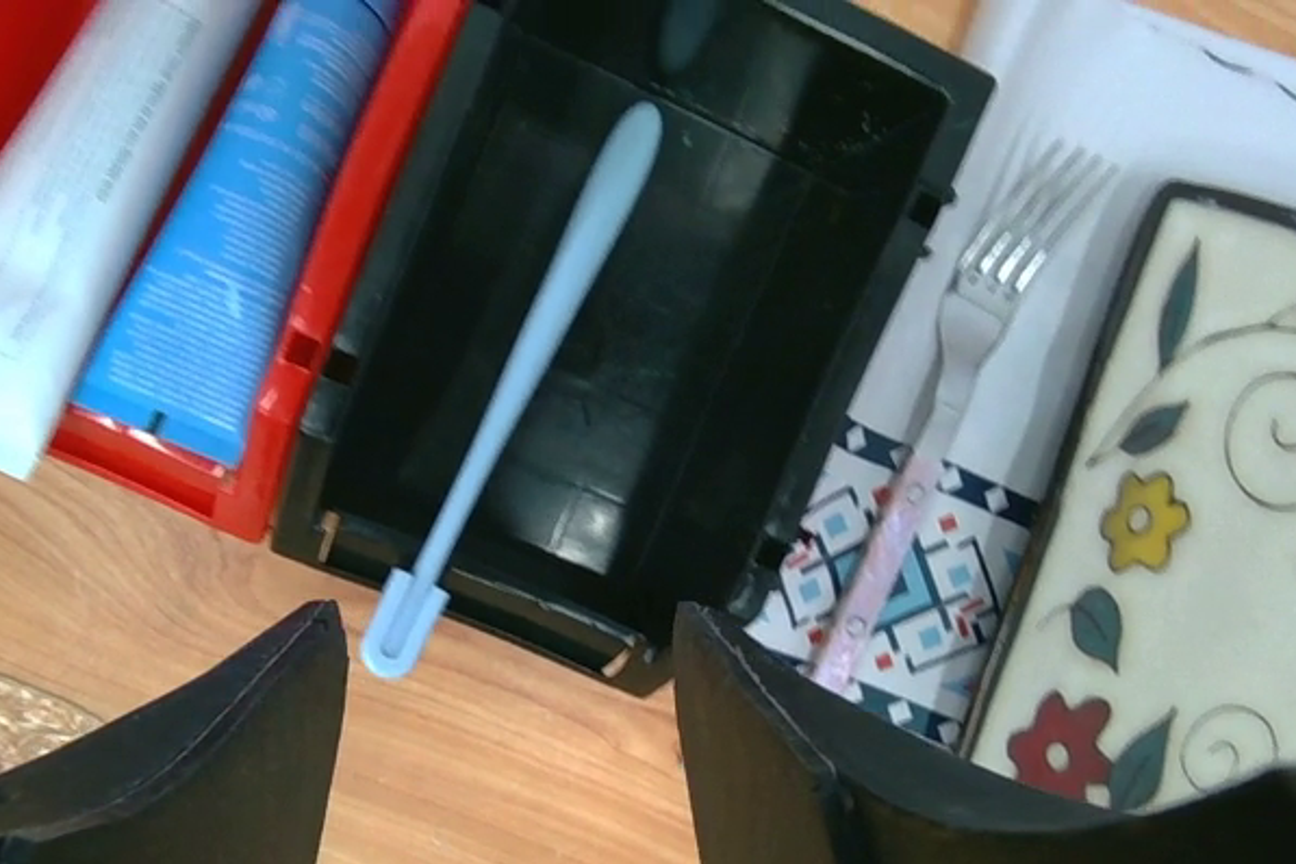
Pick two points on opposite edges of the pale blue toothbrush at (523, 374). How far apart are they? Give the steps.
Actual span ≈ 18.4 cm
Edges: (375, 675), (656, 107)
Apparent span = √((656 − 375)² + (675 − 107)²) = 634 px
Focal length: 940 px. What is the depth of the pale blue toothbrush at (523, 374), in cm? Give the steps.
Distance = focal length × actual span ÷ apparent span = 940 × 18.4 ÷ 634 = 27.3 cm
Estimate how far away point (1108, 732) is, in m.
0.310
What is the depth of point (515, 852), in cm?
31.4
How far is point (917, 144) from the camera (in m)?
0.226
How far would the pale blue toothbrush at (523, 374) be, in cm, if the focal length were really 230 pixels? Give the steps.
Distance = focal length × actual span ÷ apparent span = 230 × 18.4 ÷ 634 = 6.7 cm
